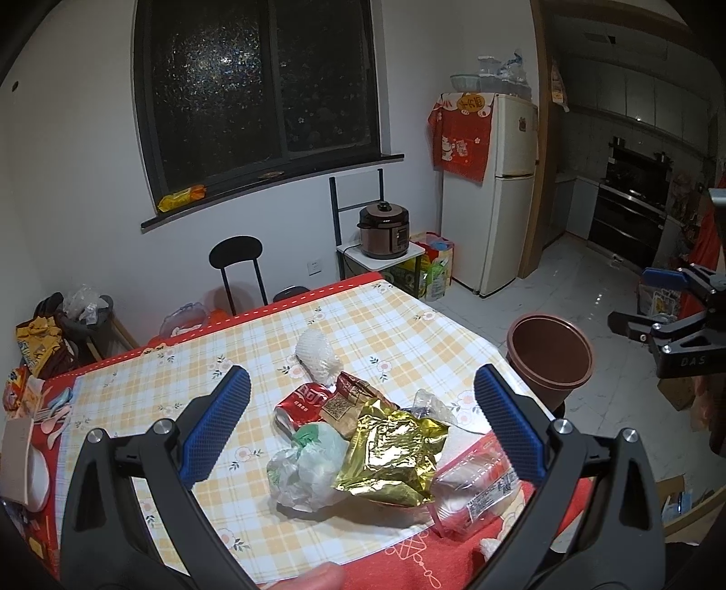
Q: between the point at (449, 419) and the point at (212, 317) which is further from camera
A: The point at (212, 317)
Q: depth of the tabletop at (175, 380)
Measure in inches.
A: Approx. 20.8 in
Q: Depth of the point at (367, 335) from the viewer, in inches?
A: Approx. 24.8 in
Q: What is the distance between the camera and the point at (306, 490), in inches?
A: Approx. 10.6 in
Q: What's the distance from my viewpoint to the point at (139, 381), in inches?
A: Approx. 20.3 in
